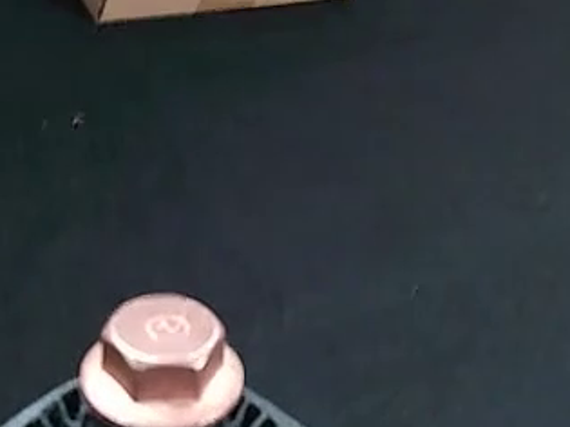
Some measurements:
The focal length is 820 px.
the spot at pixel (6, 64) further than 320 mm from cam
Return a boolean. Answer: true
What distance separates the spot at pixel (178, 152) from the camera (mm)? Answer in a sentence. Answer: That's 406 mm.
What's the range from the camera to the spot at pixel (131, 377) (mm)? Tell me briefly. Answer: Depth: 107 mm.
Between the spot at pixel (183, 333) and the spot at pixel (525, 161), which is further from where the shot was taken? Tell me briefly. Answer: The spot at pixel (525, 161), I'd say.
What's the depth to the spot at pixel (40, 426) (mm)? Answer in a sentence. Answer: I'd estimate 107 mm.
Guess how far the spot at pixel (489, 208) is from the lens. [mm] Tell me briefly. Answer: Somewhere near 467 mm.
